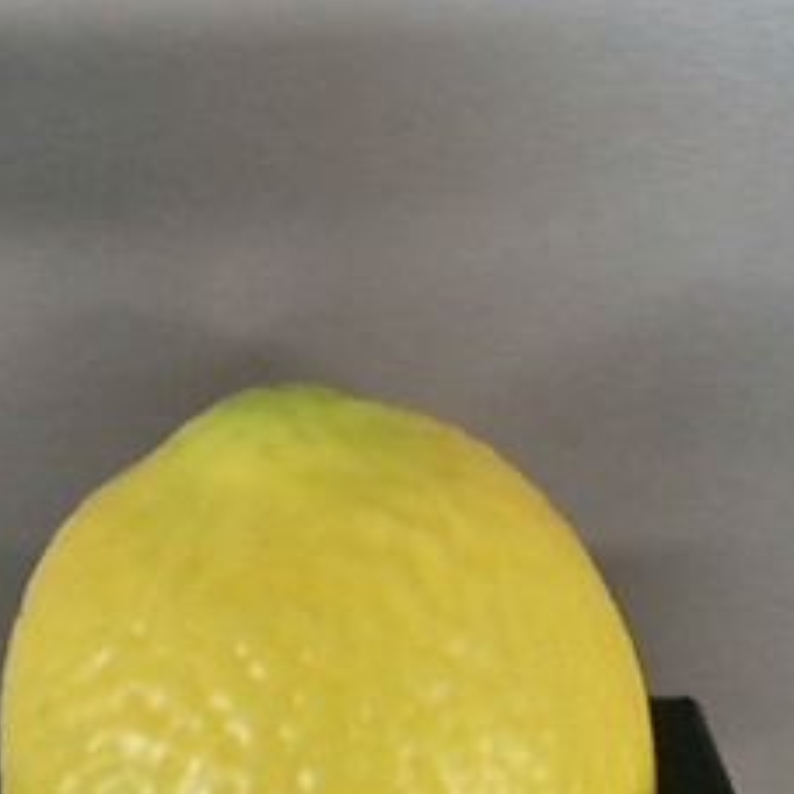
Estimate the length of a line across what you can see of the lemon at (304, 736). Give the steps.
Real size ≈ 6.0 cm
Opposite edges: (1, 736), (648, 736)
Apparent size = 648 − 1 = 647 px
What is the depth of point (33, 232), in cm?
19.0
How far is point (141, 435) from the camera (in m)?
0.20
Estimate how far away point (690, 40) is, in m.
0.18
